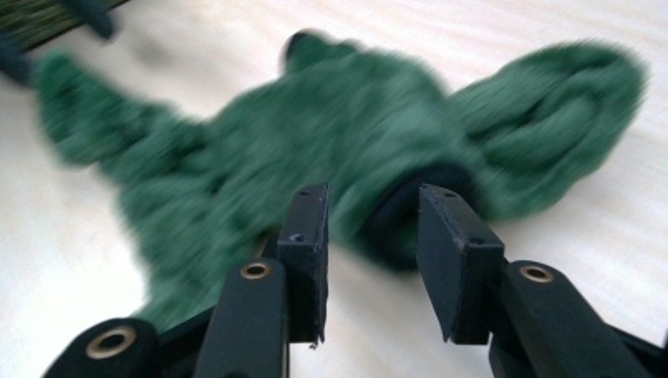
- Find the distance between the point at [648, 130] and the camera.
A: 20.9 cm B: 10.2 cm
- A: 20.9 cm
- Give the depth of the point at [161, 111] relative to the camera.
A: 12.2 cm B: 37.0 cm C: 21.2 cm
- C: 21.2 cm
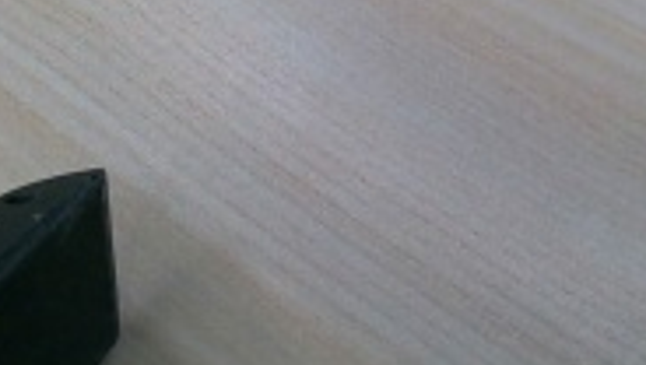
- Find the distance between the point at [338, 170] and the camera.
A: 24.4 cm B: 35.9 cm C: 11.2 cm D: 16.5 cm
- C: 11.2 cm
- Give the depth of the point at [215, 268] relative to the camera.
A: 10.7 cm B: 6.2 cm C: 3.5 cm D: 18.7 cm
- A: 10.7 cm
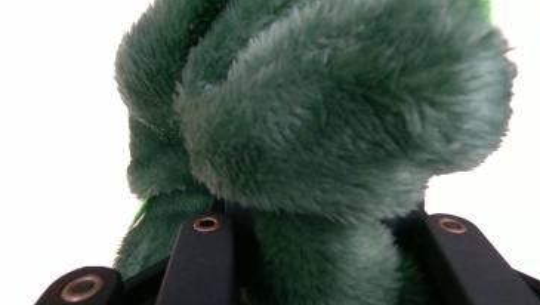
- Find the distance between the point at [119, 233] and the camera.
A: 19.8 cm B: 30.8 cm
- A: 19.8 cm
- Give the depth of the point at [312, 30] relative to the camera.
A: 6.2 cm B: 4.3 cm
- A: 6.2 cm
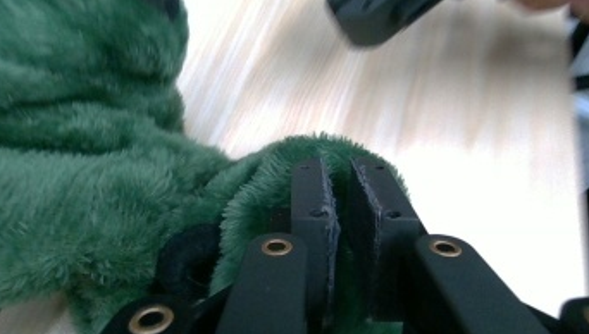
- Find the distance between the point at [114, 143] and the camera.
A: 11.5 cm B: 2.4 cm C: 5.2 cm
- A: 11.5 cm
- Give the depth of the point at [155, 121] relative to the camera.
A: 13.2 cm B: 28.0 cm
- A: 13.2 cm
